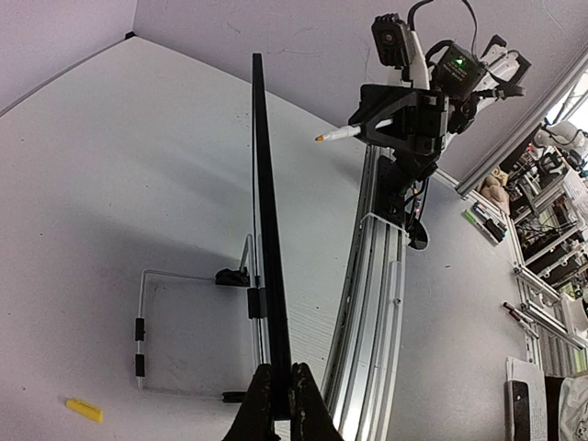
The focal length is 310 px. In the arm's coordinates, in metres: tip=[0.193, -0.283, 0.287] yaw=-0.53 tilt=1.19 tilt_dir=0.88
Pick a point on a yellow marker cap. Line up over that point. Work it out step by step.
Yellow marker cap: pixel (74, 404)
Going straight down, the gripper lands at: (195, 413)
Error right in the picture: about -0.138 m
Error up in the picture: about -0.020 m (measured in the arm's xy plane; from this camera angle, the point appears above the landing spot)
Picture right, in the arm's axes = (cos(yaw), sin(yaw)) = (cos(-0.53), sin(-0.53)) = (0.863, -0.506)
Picture up, in the arm's axes = (-sin(yaw), cos(yaw)) = (0.506, 0.863)
Move = error right * picture right + error up * picture up = -0.138 * (0.863, -0.506) + (-0.020) * (0.506, 0.863) = (-0.129, 0.053) m
Target = tip + move = (0.193, -0.283) + (-0.129, 0.053) = (0.064, -0.230) m
Length of the move = sqrt((-0.129)^2 + 0.053^2) = 0.139 m
Lined up before the move (within 0.02 m)? 0.139 >= 0.02, so no
